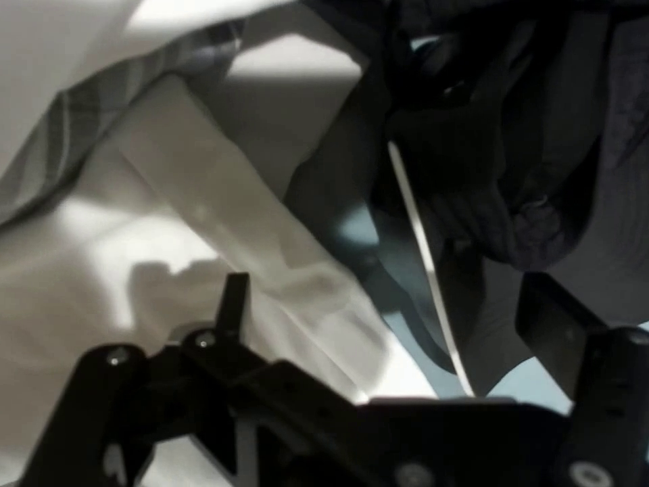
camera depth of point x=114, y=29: 4.4 in
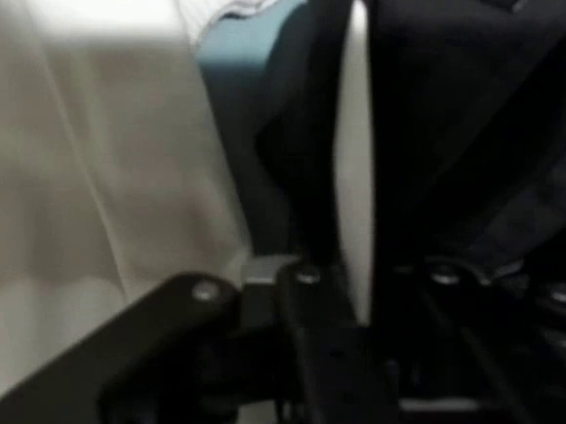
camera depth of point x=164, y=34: 5.6 in
